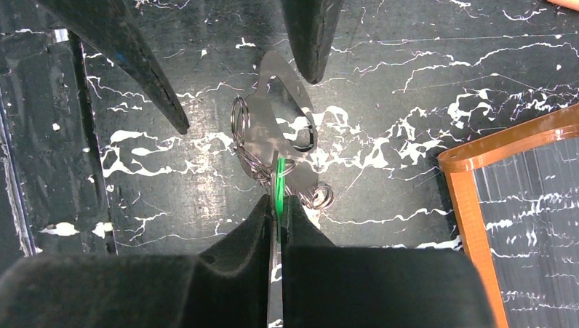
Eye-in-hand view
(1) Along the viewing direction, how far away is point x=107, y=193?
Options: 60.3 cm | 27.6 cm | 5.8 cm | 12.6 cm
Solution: 27.6 cm
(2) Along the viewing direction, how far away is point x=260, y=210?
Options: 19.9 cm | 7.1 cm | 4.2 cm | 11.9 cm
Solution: 11.9 cm
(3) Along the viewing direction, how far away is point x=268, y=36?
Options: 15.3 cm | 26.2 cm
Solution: 26.2 cm
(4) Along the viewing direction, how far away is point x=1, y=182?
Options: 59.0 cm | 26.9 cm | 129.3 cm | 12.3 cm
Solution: 26.9 cm
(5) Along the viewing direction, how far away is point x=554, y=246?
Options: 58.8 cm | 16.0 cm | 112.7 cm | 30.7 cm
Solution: 30.7 cm
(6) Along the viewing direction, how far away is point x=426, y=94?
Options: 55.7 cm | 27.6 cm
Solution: 27.6 cm
